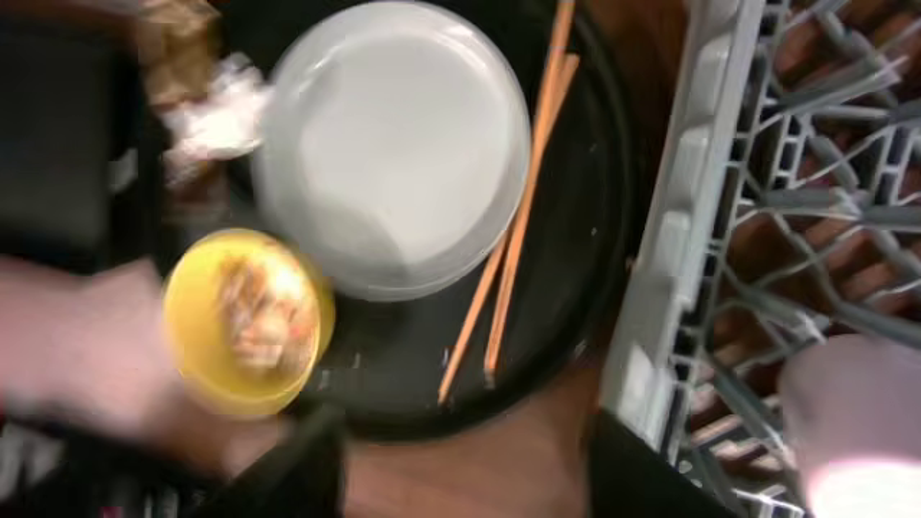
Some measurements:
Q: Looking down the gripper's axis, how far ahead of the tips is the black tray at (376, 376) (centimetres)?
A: 20.7 centimetres.
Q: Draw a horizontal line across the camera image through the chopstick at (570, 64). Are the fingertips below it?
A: Yes.
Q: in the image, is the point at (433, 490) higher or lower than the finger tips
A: Lower.
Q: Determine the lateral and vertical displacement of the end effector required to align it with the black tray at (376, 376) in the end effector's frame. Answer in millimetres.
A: Left: 61 millimetres; down: 153 millimetres.
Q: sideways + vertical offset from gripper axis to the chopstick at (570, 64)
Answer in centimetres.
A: Right: 6.8 centimetres; up: 6.1 centimetres.
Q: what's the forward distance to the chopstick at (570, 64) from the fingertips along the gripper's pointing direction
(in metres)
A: 0.237 metres.
